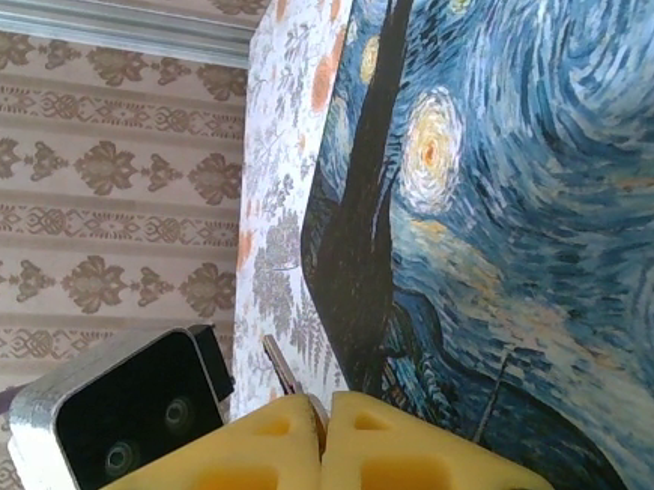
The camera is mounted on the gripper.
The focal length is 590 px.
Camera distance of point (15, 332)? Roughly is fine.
66 cm.

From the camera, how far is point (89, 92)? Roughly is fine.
71 cm.

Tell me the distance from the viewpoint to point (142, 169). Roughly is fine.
72 cm.

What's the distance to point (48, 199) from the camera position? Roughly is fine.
68 cm.

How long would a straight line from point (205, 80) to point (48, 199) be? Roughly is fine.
25 cm.

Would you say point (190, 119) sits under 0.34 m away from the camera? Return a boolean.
False

